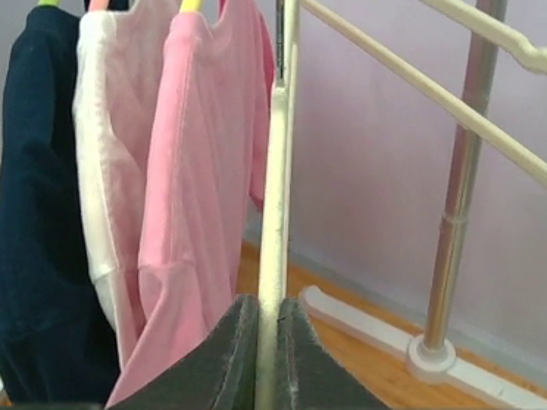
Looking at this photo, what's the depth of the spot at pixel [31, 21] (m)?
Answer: ~0.340 m
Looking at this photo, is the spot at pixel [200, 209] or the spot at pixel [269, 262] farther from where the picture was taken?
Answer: the spot at pixel [200, 209]
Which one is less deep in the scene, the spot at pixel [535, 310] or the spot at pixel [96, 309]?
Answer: the spot at pixel [96, 309]
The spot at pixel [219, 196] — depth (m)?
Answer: ~0.370 m
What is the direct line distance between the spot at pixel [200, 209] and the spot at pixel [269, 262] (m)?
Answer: ~0.180 m
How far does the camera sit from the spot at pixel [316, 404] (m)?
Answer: ~0.079 m
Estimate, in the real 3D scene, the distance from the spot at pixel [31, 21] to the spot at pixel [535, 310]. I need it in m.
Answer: ~0.596 m
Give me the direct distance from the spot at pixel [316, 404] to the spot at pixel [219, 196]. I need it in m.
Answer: ~0.296 m
